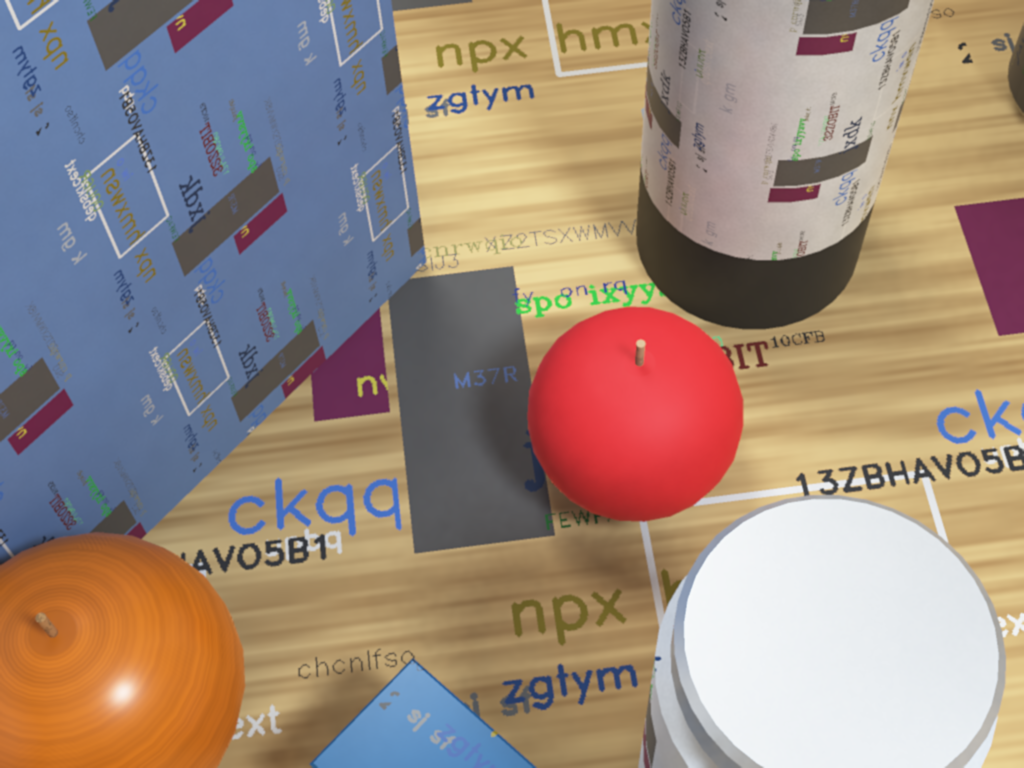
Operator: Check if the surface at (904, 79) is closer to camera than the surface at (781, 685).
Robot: No
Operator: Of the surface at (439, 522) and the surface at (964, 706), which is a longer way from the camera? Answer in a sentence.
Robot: Comparing how far the surface at (439, 522) and the surface at (964, 706) are from the camera, the farther is the surface at (439, 522).
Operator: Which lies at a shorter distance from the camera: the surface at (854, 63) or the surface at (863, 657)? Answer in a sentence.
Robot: Of the surface at (854, 63) and the surface at (863, 657), the shallower in depth is the surface at (863, 657).
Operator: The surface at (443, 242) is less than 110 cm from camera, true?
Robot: Yes
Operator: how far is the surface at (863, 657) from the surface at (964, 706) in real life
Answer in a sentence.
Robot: Taking depth into account, the surface at (964, 706) and the surface at (863, 657) are 2.1 cm apart.
